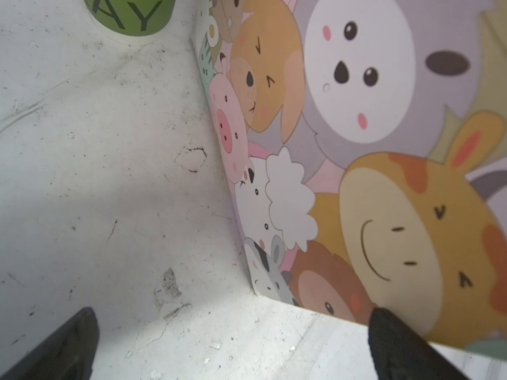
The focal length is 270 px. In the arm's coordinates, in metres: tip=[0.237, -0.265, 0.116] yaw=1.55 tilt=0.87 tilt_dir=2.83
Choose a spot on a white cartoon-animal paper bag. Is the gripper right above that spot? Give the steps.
White cartoon-animal paper bag: pixel (413, 68)
Going straight down, the gripper lands at: (185, 303)
Offset right in the image: about 0.030 m
Offset up in the image: about 0.064 m
Image right, in the arm's axes = (cos(yaw), sin(yaw)) = (cos(1.55), sin(1.55)) = (0.021, 1.000)
Image up, in the arm's axes = (-sin(yaw), cos(yaw)) = (-1.000, 0.021)
Move = offset right * image right + offset up * image up = 0.030 * (0.021, 1.000) + 0.064 * (-1.000, 0.021) = (-0.063, 0.031) m
New position = tip + move = (0.237, -0.265) + (-0.063, 0.031) = (0.174, -0.234) m
Distance to move = sqrt((-0.063)^2 + 0.031^2) = 0.070 m
Lined up (within 0.02 m)? 0.070 >= 0.02, so no
